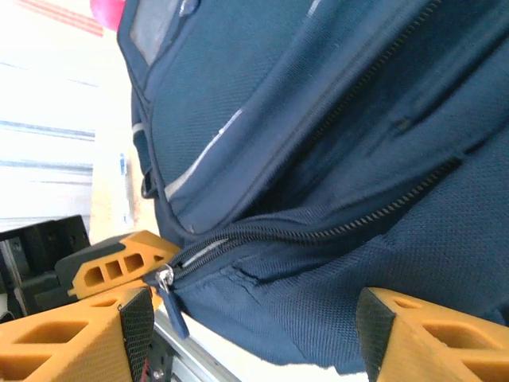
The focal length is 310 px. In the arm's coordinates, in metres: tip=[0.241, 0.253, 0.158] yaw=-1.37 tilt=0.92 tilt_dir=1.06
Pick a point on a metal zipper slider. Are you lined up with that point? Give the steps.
Metal zipper slider: at (165, 276)
Going straight down, the gripper lands at: (298, 290)
Error right in the picture ~ -0.073 m
Error up in the picture ~ -0.004 m
Picture right, in the arm's axes = (cos(yaw), sin(yaw)) = (cos(-1.37), sin(-1.37)) = (0.199, -0.980)
Picture up, in the arm's axes = (-sin(yaw), cos(yaw)) = (0.980, 0.199)
Move = error right * picture right + error up * picture up = -0.073 * (0.199, -0.980) + (-0.004) * (0.980, 0.199) = (-0.018, 0.071) m
Goal = tip + move = (0.241, 0.253) + (-0.018, 0.071) = (0.223, 0.324) m
Distance to move = sqrt((-0.018)**2 + 0.071**2) = 0.073 m
Lined up (within 0.02 m)? 0.073 >= 0.02, so no
